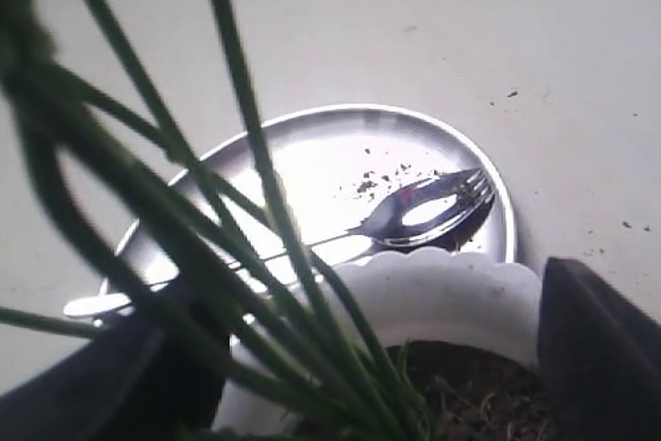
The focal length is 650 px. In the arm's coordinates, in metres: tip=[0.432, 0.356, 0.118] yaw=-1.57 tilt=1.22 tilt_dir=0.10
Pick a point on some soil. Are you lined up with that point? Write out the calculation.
Soil: pixel (486, 397)
Spot straight below the gripper: below the image
Offset right in the image: about 0.008 m
Offset up in the image: about 0.024 m
Image right, in the arm's axes = (cos(yaw), sin(yaw)) = (cos(-1.57), sin(-1.57)) = (0.001, -1.000)
Image up, in the arm's axes = (-sin(yaw), cos(yaw)) = (1.000, 0.001)
Move = offset right * image right + offset up * image up = 0.008 * (0.001, -1.000) + 0.024 * (1.000, 0.001) = (0.024, -0.008) m
Goal = tip + move = (0.432, 0.356) + (0.024, -0.008) = (0.456, 0.348) m
Distance to move = sqrt(0.024^2 + (-0.008)^2) = 0.025 m
Lined up (within 0.02 m)? 0.025 >= 0.02, so no
